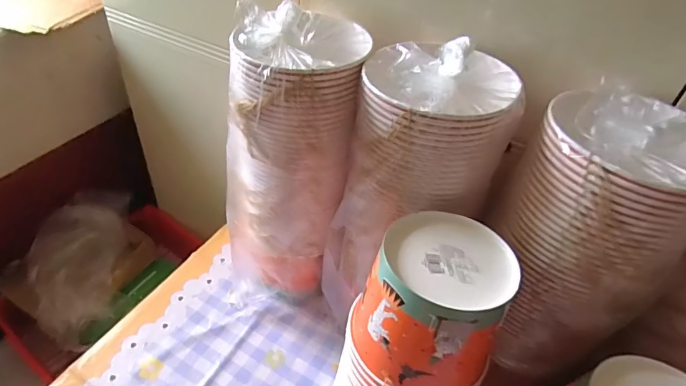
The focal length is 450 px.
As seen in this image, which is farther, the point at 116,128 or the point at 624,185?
the point at 116,128

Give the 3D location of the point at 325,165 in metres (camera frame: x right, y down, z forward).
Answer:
(-0.025, -0.033, 0.576)

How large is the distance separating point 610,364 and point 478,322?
138mm

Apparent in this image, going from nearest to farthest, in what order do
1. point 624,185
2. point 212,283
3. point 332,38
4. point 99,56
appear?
point 624,185
point 332,38
point 212,283
point 99,56

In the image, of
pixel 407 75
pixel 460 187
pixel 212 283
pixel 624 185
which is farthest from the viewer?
pixel 212 283

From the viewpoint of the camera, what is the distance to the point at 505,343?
0.568 meters

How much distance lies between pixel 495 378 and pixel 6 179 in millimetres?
1071

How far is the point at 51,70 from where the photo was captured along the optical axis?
950 millimetres

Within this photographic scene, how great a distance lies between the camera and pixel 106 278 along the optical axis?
3.208 ft

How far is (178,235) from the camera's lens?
4.204ft

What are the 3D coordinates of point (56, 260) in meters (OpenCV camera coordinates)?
(-0.618, 0.146, 0.903)

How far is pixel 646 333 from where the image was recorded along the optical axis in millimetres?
500

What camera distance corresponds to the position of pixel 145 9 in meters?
1.697

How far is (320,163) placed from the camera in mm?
571

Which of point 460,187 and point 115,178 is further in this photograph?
point 115,178

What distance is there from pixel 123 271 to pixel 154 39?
546 millimetres

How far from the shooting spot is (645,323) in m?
0.501

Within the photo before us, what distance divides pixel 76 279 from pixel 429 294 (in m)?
0.845

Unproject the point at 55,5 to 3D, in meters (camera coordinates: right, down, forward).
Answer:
(-0.665, -0.430, 1.003)

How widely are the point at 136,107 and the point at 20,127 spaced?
0.256 m

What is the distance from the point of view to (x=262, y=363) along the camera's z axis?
687mm

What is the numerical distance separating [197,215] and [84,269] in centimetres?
39.8

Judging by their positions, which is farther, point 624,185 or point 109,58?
point 109,58
